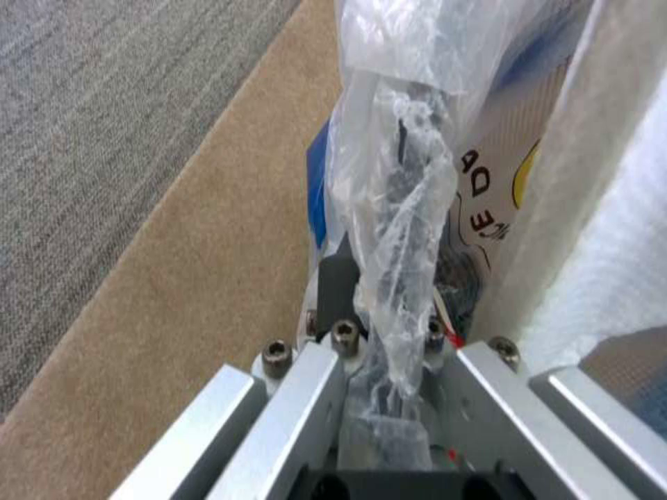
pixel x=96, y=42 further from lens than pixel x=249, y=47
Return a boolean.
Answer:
false
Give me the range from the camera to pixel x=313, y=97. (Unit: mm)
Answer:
571 mm
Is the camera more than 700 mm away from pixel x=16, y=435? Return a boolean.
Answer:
false
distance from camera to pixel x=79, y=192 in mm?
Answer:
415 mm
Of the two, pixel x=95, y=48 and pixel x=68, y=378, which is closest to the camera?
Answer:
pixel x=68, y=378
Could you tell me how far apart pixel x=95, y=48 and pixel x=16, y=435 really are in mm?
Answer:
401 mm
